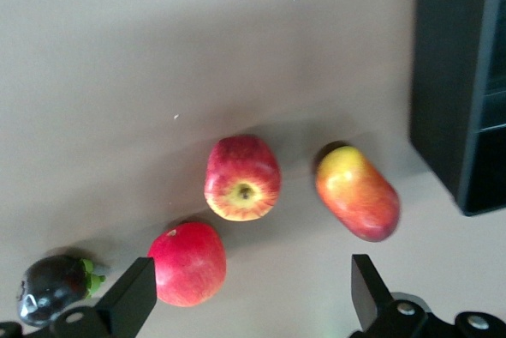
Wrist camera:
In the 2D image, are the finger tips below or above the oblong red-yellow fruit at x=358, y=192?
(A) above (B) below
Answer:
(B) below
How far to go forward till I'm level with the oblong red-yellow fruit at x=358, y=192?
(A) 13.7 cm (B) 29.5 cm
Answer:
(A) 13.7 cm
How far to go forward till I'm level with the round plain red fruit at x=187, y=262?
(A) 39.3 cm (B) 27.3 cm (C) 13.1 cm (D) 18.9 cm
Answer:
(C) 13.1 cm
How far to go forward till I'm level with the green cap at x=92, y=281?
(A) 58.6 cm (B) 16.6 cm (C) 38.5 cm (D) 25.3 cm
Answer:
(B) 16.6 cm
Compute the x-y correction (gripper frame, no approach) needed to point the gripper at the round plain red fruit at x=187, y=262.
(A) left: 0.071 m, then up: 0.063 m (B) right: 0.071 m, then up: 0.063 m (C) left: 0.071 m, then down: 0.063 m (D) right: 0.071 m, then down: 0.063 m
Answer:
(C) left: 0.071 m, then down: 0.063 m
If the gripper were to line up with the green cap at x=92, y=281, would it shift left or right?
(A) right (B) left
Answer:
(B) left
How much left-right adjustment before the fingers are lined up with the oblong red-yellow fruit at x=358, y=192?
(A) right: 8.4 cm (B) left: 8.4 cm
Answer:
(A) right: 8.4 cm
